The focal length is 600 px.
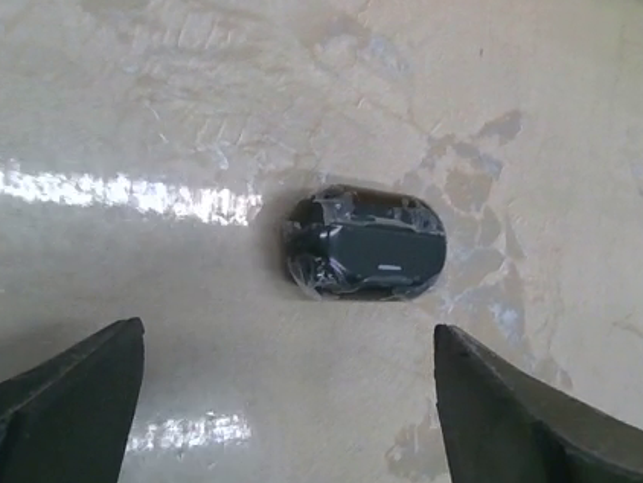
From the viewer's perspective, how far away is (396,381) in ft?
0.79

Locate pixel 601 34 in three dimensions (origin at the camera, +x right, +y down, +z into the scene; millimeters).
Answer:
(153, -114, 323)

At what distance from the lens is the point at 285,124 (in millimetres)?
210

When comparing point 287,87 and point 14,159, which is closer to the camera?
point 14,159

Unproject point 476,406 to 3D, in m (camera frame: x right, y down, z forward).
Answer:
(0.028, 0.030, 0.109)

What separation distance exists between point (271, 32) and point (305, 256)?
0.261 feet

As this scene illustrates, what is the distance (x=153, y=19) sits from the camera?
183 millimetres

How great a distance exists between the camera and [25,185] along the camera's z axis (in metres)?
0.16

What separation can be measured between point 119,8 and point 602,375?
0.30m

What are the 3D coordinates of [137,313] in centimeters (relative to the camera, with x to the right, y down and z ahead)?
(-5.6, 2.2, 18.1)

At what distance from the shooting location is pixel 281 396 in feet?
0.69

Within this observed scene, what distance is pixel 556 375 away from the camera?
301 mm

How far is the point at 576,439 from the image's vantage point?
0.08m

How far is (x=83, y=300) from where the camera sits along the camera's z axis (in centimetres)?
17.2

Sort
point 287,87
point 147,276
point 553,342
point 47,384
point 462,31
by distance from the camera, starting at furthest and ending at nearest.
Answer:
point 553,342 > point 462,31 > point 287,87 > point 147,276 > point 47,384

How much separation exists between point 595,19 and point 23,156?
0.29 m

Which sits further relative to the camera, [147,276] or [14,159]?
[147,276]

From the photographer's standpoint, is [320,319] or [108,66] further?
[320,319]

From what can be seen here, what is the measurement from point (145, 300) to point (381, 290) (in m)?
0.08

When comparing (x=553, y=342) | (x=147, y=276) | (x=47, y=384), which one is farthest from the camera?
(x=553, y=342)

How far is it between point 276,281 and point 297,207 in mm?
28

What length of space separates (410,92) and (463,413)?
158mm

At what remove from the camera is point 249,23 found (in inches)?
7.92
